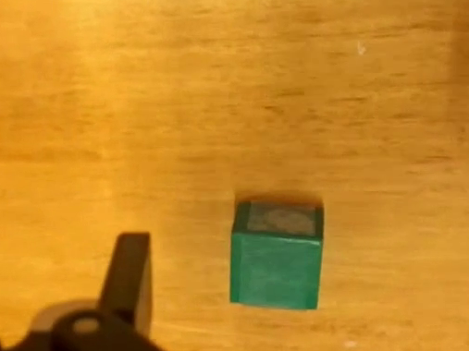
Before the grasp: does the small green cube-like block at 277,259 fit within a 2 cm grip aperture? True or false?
False
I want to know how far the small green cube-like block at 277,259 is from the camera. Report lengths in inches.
Approx. 9.8 in
